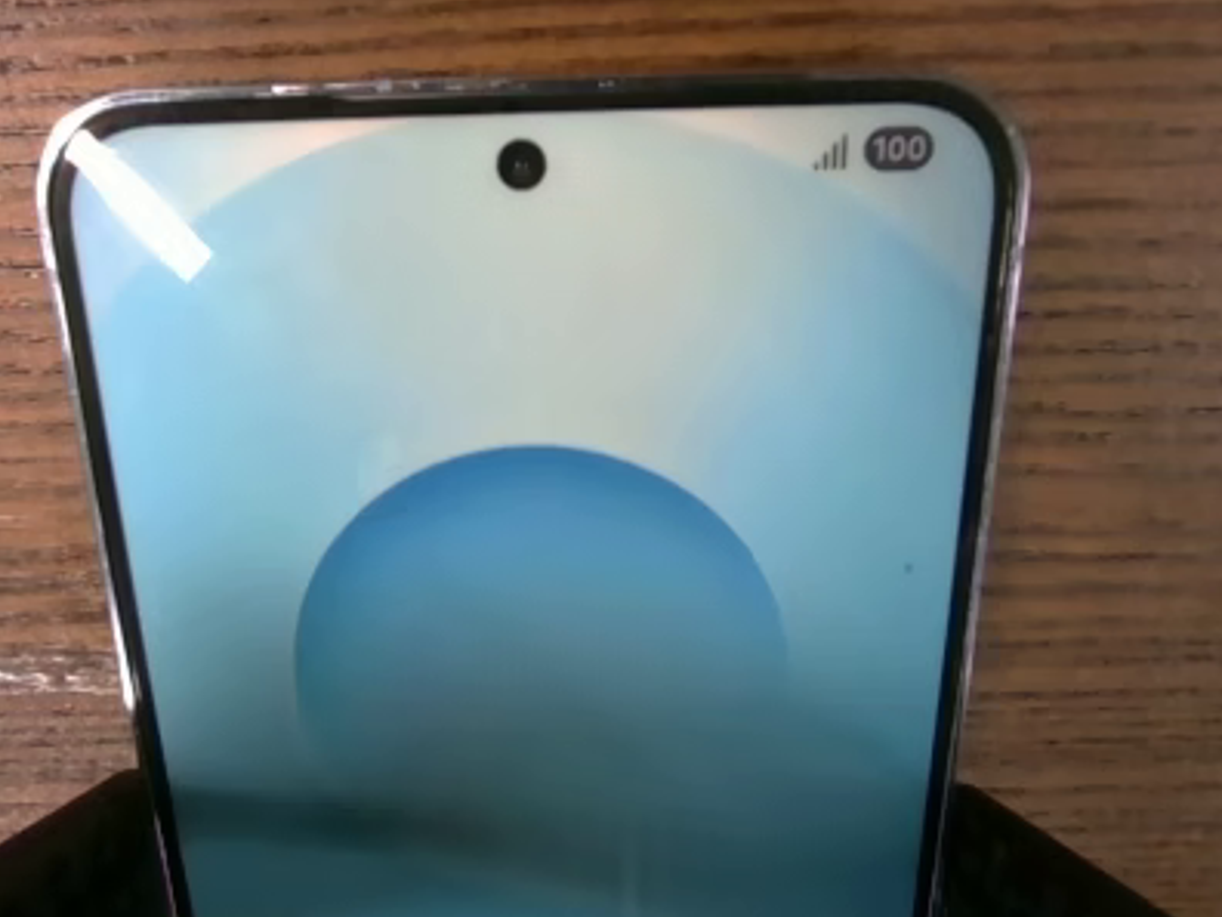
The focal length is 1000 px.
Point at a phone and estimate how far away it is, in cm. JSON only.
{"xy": [538, 347], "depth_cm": 7.4}
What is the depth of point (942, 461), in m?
0.08
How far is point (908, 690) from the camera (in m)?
0.08
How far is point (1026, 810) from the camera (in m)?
0.10
